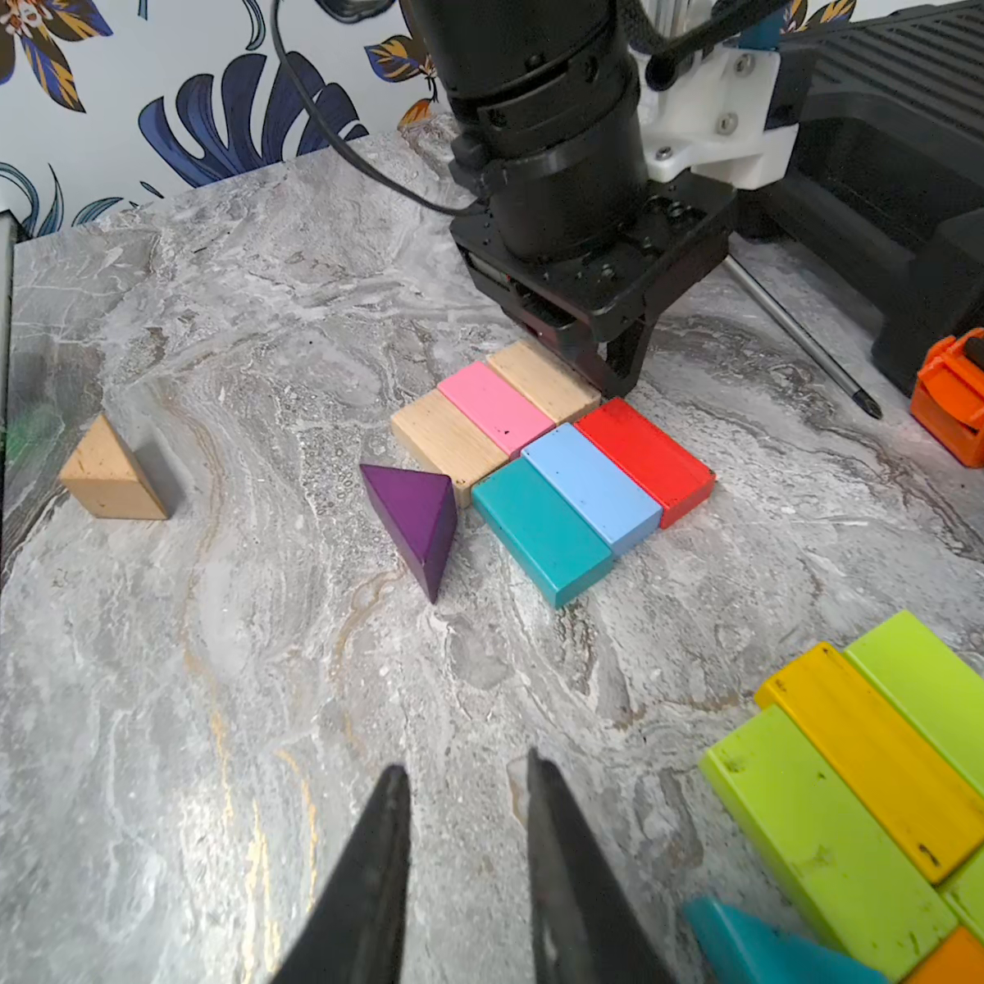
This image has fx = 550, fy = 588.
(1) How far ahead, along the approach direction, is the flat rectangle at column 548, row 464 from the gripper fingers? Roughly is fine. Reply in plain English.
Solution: Around 16 centimeters forward.
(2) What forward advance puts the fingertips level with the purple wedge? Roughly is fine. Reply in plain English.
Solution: 12 centimeters.
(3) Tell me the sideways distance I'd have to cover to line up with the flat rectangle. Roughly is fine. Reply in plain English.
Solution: Roughly 3 centimeters to the right.
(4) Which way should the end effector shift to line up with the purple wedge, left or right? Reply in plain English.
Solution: I'm going with left.
